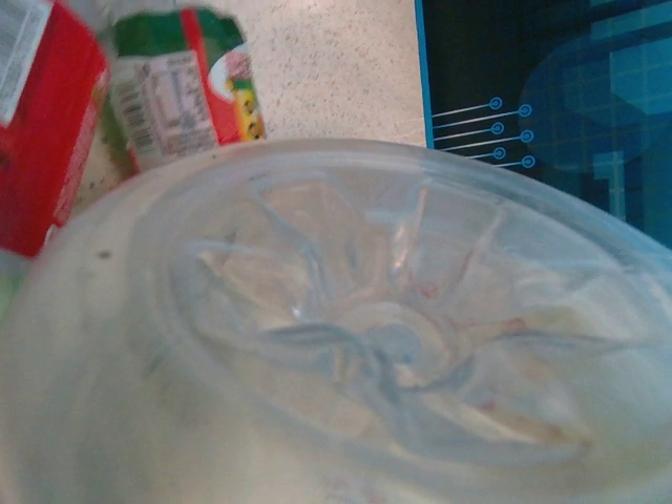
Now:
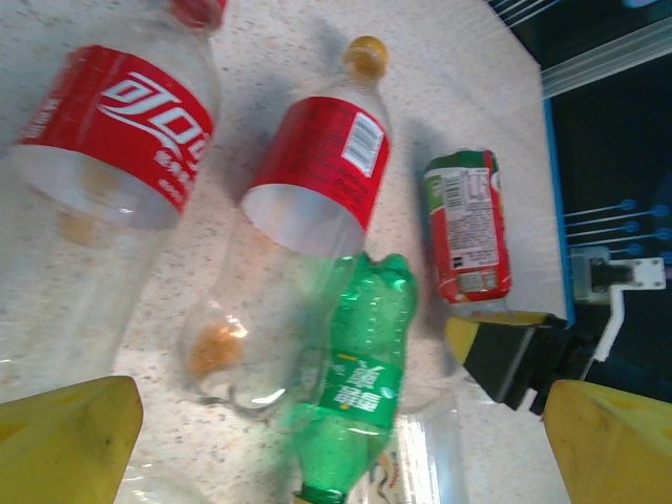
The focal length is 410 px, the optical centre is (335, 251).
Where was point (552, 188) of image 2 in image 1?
[421, 84]
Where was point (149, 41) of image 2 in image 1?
out of view
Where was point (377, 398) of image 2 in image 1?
out of view
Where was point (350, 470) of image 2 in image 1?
out of view
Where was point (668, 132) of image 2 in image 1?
[538, 19]
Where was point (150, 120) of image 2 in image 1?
out of view
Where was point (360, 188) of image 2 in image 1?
out of view
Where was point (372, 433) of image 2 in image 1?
out of view
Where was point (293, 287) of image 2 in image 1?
out of view
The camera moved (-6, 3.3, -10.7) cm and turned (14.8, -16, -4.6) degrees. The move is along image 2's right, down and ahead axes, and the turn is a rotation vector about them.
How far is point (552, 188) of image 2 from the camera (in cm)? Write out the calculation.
In image 1: (421, 84)
Lens distortion: small
With the camera's turn undone = (421, 84) rotated by (-14.8, 16, 4.6) degrees = (551, 200)
Disparity in y = 200 - 188 = 12 px
Pixels from centre = 200 - 251 = -51 px
Depth = (focal length * move down - pixels from centre * move ahead) / disparity = (410 * 3.3 - (-51) * (-10.7)) / 12 = (1353 - 545.7) / 12 = 807.3 / 12 = 67.3 cm
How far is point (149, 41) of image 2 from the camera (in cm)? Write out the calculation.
In image 1: out of view, so can't triangulate
Depth by eye ≈ 15.7 cm
